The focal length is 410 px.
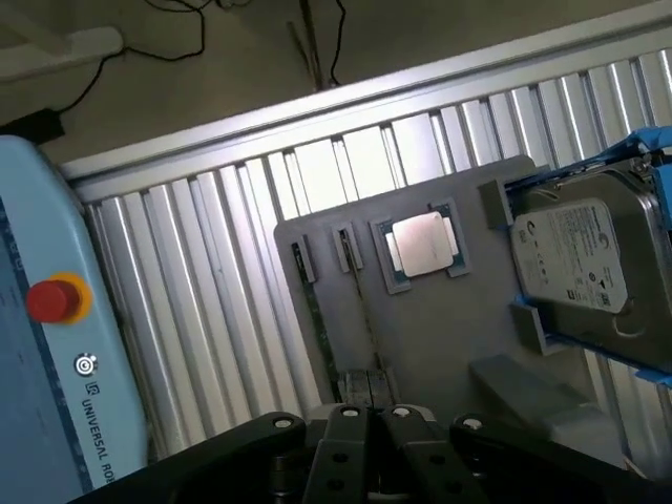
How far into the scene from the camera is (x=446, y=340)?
1.043 ft

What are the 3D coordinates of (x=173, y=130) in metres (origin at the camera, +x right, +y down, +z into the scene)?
(-0.460, -0.359, 1.171)

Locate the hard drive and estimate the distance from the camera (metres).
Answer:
(583, 263), 0.225 metres

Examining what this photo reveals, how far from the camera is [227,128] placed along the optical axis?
328 mm

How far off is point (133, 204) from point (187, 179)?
1.90 inches

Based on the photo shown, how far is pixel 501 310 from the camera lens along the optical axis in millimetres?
317

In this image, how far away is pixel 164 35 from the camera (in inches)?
46.48

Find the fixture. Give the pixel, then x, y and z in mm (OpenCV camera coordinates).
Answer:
[441, 335], at (82, 61, 318)

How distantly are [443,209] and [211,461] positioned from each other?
259mm

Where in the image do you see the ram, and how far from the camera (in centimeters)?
[362,309], 31.9 centimeters

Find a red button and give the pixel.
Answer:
(47,300)

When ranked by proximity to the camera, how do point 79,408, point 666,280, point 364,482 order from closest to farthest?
point 364,482 < point 666,280 < point 79,408

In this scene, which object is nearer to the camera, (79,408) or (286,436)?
(286,436)

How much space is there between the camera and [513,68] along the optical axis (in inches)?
12.77

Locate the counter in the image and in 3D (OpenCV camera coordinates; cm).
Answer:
(210, 263), at (-10.1, 0.5, 33.5)

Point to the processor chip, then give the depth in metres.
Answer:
(423,245), 0.304 metres

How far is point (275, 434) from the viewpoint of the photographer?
3.76 inches

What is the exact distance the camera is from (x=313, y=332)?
12.68 inches

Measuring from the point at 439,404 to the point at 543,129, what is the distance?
23.4 cm

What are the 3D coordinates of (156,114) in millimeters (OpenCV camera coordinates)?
(-510, -406, 1174)

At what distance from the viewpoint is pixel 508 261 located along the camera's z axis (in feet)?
1.040

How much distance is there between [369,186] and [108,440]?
0.269m

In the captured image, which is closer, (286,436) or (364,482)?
(364,482)
